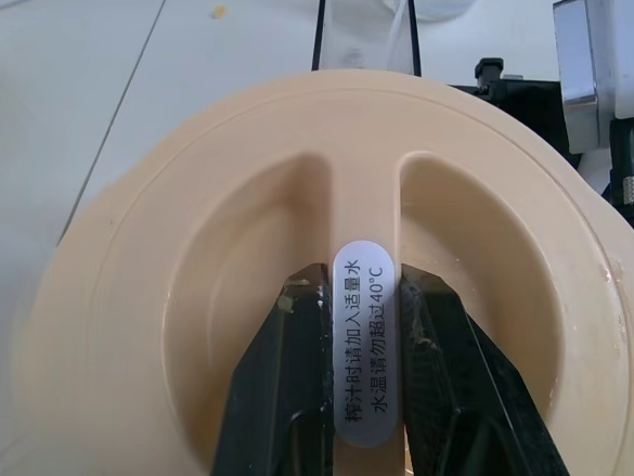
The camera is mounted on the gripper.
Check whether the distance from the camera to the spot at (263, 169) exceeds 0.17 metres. no
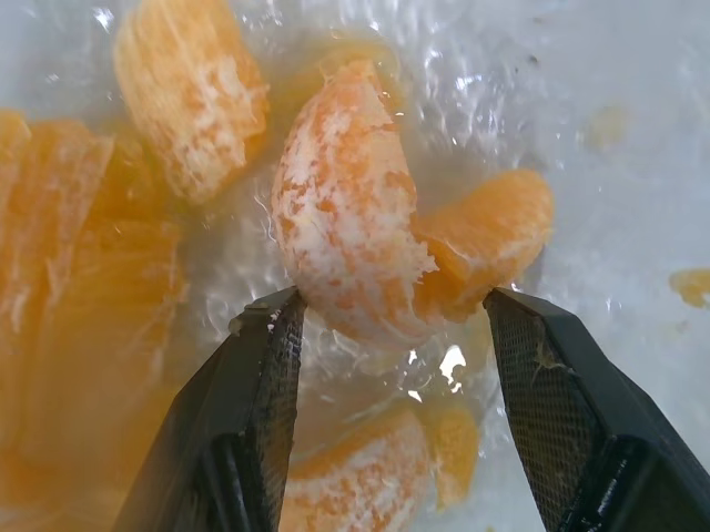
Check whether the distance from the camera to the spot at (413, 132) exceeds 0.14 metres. no
